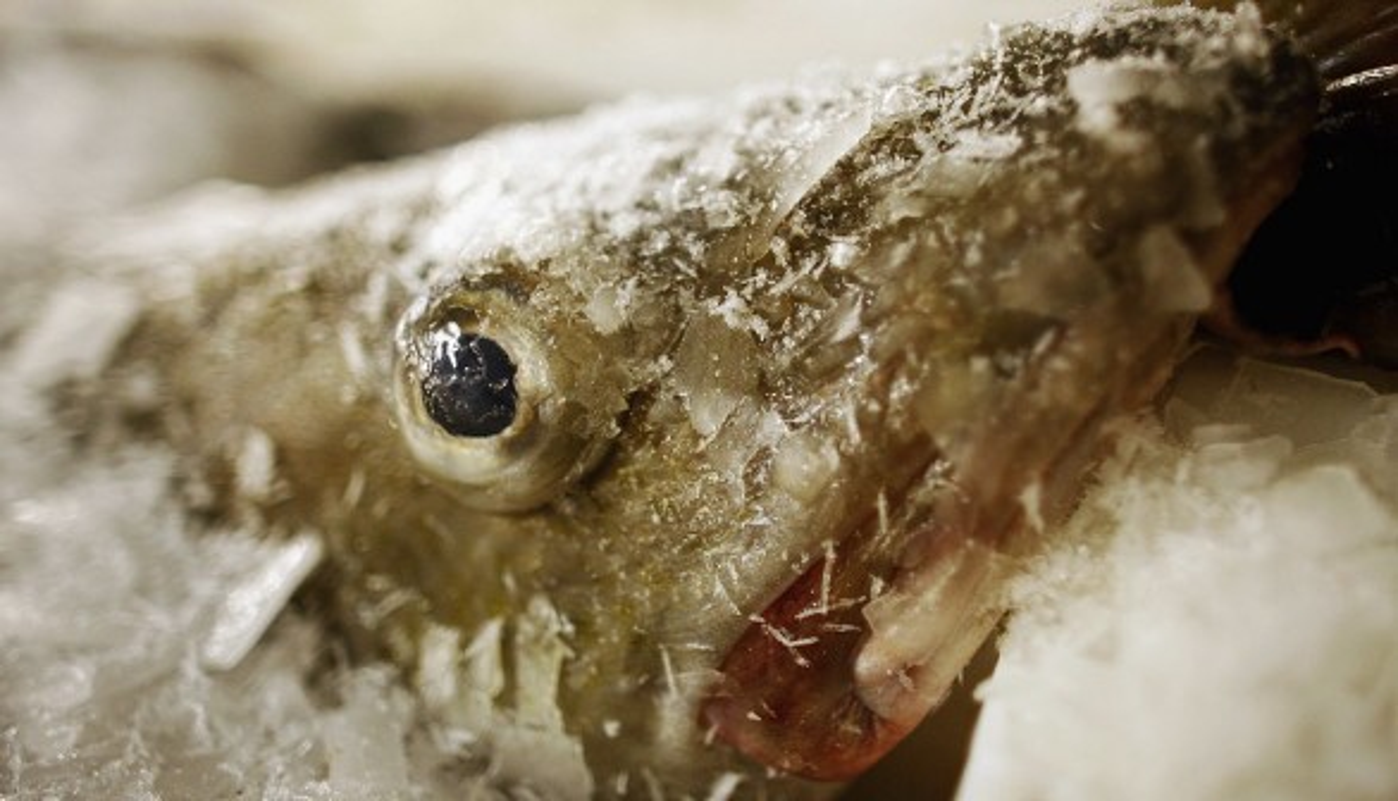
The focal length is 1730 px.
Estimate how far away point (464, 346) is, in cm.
12.8
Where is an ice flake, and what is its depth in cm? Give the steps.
Location: (258, 599)
Opposite edges: (206, 666), (311, 535)
Size in pixels = sqrt((311 - 206)^2 + (666 - 535)^2) = 168 px
Physical size ≈ 1.4 cm
Depth = focal length * physical size / size in pixels = 1730 * 1.4 / 168 = 14.4 cm
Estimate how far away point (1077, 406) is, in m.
0.11
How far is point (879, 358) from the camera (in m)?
0.11
